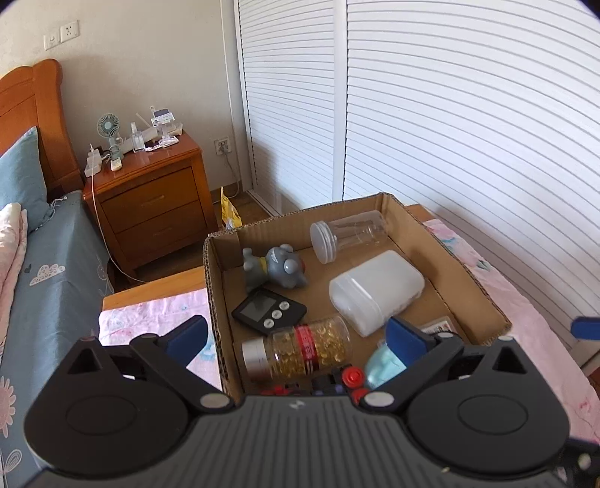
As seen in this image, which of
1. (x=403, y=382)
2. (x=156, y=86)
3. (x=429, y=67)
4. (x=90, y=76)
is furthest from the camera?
(x=156, y=86)

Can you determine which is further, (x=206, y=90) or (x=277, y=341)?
(x=206, y=90)

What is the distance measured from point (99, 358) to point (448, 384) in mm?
102

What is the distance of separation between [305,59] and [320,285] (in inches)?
28.89

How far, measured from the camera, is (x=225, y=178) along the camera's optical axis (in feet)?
4.864

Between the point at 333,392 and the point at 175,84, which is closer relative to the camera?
the point at 333,392

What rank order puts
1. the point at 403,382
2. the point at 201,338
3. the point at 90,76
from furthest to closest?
the point at 90,76 > the point at 201,338 > the point at 403,382

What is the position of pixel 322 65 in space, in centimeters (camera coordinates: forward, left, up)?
(66.1, -6.9, 52.5)

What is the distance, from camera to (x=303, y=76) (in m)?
0.764

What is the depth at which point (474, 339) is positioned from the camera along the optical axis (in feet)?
0.805

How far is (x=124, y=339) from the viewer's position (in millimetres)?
293

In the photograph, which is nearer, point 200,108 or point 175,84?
point 175,84

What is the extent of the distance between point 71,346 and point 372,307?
56.9 centimetres

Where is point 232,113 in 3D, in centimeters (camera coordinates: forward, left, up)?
(127.9, 33.4, 70.5)

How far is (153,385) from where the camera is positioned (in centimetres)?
6.0

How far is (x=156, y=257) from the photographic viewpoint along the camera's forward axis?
107.2 centimetres

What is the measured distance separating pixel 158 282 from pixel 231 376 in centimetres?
22.0

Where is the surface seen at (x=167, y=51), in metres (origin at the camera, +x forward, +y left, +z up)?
(0.914, 0.583, 0.898)

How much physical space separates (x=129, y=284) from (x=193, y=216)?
1.314 feet

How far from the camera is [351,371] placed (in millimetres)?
221

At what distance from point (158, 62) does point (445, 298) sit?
135.6cm

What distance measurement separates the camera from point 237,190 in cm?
156.7

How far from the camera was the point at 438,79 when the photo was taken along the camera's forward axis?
1.318 feet
